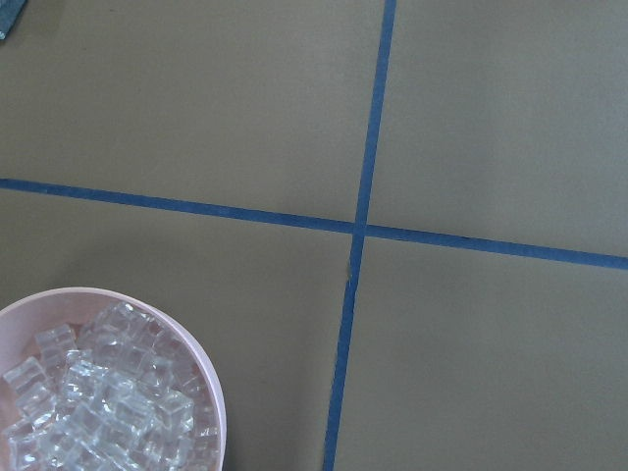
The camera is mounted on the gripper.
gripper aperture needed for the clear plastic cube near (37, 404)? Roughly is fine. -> Roughly 29 mm.
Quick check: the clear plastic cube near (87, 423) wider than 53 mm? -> No.
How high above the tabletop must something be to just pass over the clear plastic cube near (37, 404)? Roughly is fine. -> Its top is 57 mm up.
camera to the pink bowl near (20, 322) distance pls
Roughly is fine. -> Roughly 324 mm.
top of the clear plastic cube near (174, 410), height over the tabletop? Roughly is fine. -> It reaches 62 mm.
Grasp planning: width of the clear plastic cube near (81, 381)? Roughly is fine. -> roughly 26 mm
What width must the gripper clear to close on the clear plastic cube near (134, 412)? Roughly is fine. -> Best guess: 27 mm.
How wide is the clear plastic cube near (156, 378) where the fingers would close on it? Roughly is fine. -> 24 mm, roughly.
